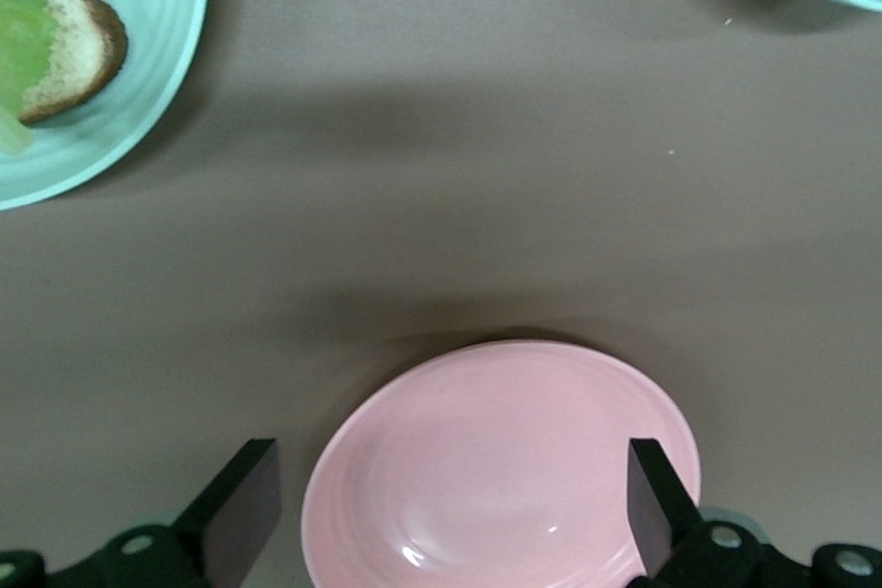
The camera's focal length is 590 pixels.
In the pointing direction, the distance still to close between the jaws and the pastel pink plate at column 476, row 474 is 13.5 cm.
Judging by the wrist camera, the tool tip reaches alignment with the pastel pink plate at column 476, row 474 by moving down.
